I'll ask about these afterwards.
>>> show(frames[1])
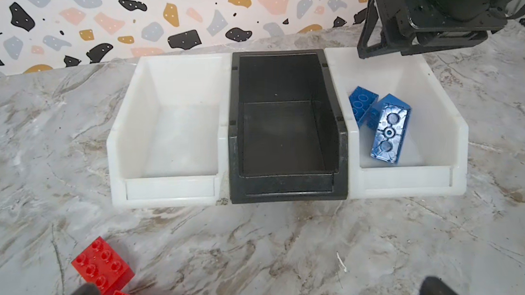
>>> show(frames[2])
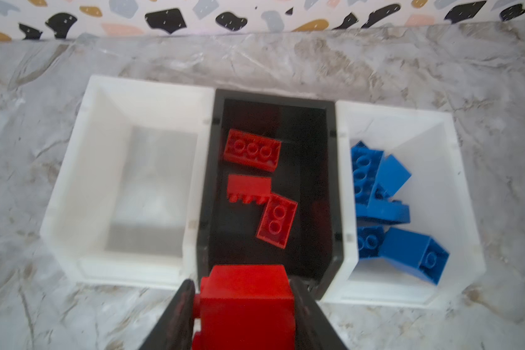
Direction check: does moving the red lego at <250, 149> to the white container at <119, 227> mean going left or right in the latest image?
left
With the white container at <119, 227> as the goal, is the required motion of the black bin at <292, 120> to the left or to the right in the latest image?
left
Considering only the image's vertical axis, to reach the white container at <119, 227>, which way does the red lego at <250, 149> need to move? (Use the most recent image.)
down
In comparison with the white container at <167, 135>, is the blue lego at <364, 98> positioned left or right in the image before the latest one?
right
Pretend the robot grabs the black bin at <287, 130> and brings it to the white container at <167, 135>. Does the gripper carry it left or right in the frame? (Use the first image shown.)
left
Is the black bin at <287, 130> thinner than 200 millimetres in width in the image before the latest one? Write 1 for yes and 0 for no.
1
